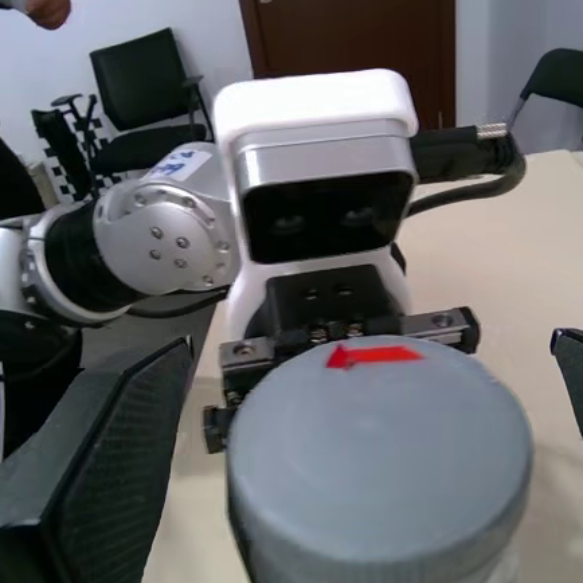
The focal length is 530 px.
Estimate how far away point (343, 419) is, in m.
0.081
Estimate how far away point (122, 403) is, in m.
0.071
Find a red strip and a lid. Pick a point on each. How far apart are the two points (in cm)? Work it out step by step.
Red strip: pixel (344, 357), depth ≈ 9.2 cm
Lid: pixel (379, 474), depth ≈ 7.3 cm
Difference across the image ≈ 1.5 cm
Depth difference = 9.2 − 7.3 = 1.9 cm
Distance = √(difference across the image² + depth difference²) = √(1.5² + 1.9²) = 2.4 cm
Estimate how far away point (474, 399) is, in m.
0.086
